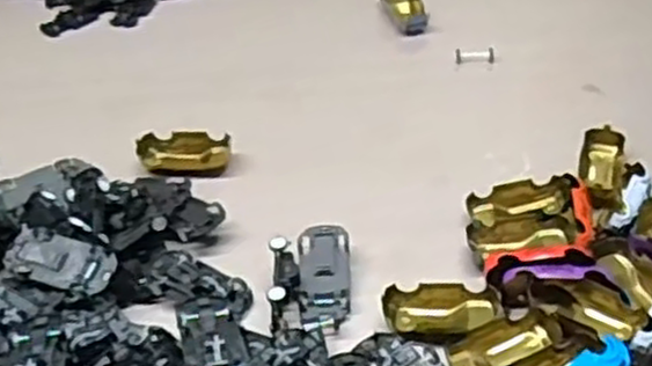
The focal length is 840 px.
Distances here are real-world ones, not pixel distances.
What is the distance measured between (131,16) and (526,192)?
0.402 meters

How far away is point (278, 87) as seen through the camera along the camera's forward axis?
0.666 meters

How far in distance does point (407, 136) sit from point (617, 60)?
0.192 m

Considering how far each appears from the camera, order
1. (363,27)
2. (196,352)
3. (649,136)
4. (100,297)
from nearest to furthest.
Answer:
(196,352) → (100,297) → (649,136) → (363,27)

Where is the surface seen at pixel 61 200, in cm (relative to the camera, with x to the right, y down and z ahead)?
(-16.4, 1.1, 53.5)

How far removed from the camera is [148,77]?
0.685 m

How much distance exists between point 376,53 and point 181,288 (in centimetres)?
28.6

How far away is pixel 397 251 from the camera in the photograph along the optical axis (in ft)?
1.673

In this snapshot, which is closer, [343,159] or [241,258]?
[241,258]

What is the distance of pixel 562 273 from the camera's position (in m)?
0.458

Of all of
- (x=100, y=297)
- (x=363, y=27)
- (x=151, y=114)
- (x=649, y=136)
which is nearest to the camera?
(x=100, y=297)

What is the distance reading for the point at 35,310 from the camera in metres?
0.464

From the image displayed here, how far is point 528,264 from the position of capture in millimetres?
464

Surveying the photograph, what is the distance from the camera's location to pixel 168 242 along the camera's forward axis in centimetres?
52.8

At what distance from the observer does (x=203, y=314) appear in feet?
1.487

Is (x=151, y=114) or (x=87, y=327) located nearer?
(x=87, y=327)

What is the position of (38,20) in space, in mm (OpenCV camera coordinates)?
(-249, -142, 754)

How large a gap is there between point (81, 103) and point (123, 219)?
172mm

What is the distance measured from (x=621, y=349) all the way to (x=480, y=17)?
14.31 inches

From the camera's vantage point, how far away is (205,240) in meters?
0.532

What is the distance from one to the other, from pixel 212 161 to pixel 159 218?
0.078 metres

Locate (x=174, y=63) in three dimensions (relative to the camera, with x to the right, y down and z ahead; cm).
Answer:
(-12.4, -9.8, 70.0)

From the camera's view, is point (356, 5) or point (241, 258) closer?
point (241, 258)
